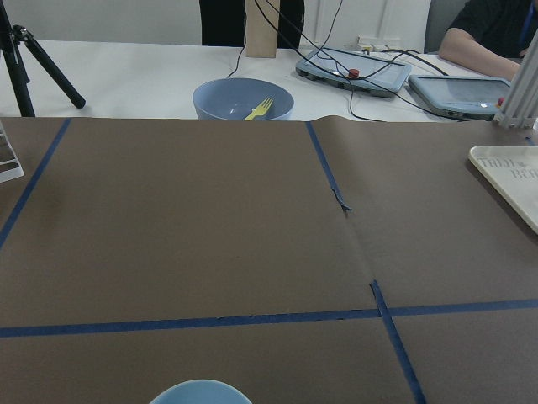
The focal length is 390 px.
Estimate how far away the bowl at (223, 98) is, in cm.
76.8
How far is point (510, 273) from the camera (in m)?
0.448
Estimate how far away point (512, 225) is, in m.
0.514
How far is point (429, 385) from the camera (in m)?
0.338
